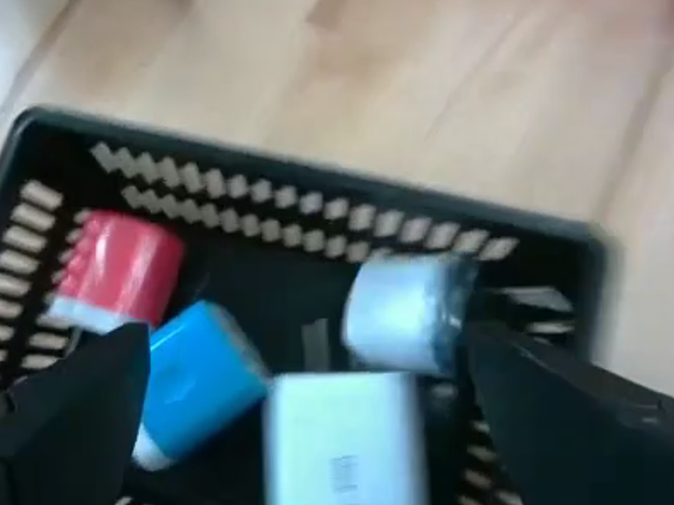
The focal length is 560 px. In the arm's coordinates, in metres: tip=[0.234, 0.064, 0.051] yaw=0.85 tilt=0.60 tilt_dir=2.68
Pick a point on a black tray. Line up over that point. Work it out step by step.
Black tray: at (281, 223)
Going straight down, the gripper lands at: (334, 357)
Offset right in the image ≈ -0.013 m
Offset up in the image ≈ 0.038 m
Image right, in the arm's axes = (cos(yaw), sin(yaw)) = (cos(0.85), sin(0.85)) = (0.660, 0.751)
Image up, in the arm's axes = (-sin(yaw), cos(yaw)) = (-0.751, 0.660)
Move = offset right × image right + offset up × image up = -0.013 × (0.660, 0.751) + 0.038 × (-0.751, 0.660) = (-0.037, 0.015) m
New position = tip + move = (0.234, 0.064) + (-0.037, 0.015) = (0.197, 0.079) m
Length of the move = √((-0.037)² + 0.015²) = 0.040 m
Lined up to begin with (within 0.02 m)? 0.040 ≥ 0.02, so no
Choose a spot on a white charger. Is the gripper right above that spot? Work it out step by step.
White charger: at (346, 464)
Going straight down, the gripper lands at: (334, 357)
Offset right in the image ≈ 0.003 m
Offset up in the image ≈ -0.028 m
Image right, in the arm's axes = (cos(yaw), sin(yaw)) = (cos(0.85), sin(0.85)) = (0.660, 0.751)
Image up, in the arm's axes = (-sin(yaw), cos(yaw)) = (-0.751, 0.660)
Move = offset right × image right + offset up × image up = 0.003 × (0.660, 0.751) + (-0.028) × (-0.751, 0.660) = (0.023, -0.016) m
New position = tip + move = (0.234, 0.064) + (0.023, -0.016) = (0.257, 0.048) m
Length of the move = √(0.023² + (-0.016)²) = 0.028 m
Lined up (within 0.02 m)? 0.028 ≥ 0.02, so no
